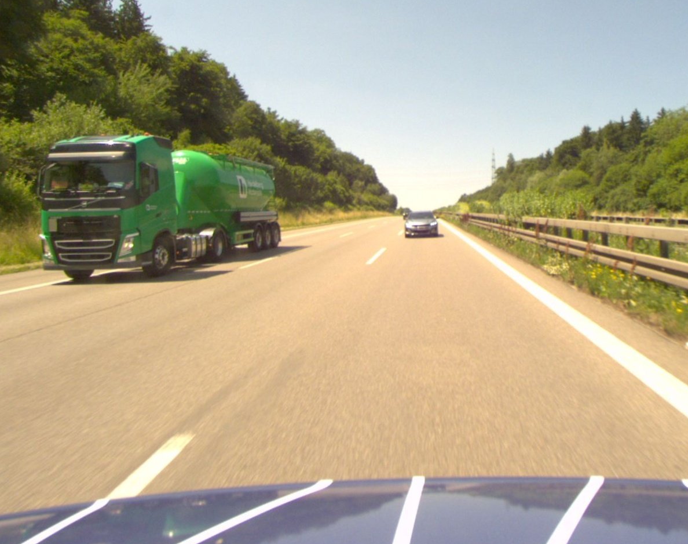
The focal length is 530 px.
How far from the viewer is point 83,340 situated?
27.0 ft

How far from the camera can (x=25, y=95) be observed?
5208 centimetres

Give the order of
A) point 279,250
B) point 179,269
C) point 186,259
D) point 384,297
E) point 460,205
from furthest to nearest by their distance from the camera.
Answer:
point 460,205, point 279,250, point 179,269, point 186,259, point 384,297

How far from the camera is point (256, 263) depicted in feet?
60.8

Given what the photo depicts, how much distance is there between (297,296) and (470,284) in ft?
11.7

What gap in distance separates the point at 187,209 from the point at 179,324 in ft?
32.4

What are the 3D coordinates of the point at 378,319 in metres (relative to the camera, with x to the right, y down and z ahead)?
(0.59, 0.70, 8.12)

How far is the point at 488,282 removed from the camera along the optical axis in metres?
11.0

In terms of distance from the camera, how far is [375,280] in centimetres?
1241

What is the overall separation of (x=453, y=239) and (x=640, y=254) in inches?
652

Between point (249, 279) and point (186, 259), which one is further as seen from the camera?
point (186, 259)

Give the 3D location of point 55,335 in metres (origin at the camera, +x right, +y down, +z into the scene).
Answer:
(-4.16, 0.88, 8.71)

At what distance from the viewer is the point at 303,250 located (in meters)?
23.4

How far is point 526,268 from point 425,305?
5.14 metres

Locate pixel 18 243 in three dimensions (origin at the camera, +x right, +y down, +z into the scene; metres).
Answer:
(-11.99, -1.24, 21.98)

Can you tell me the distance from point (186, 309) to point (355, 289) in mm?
3322

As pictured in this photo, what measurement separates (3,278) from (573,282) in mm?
16347

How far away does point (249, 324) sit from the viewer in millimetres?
8467

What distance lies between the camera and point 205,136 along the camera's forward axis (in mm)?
81303

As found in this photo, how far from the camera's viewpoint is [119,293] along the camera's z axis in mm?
12807

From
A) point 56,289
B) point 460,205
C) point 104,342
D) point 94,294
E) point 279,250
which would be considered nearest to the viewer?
point 104,342

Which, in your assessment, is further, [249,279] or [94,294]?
[249,279]

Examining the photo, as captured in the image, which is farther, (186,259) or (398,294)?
(186,259)
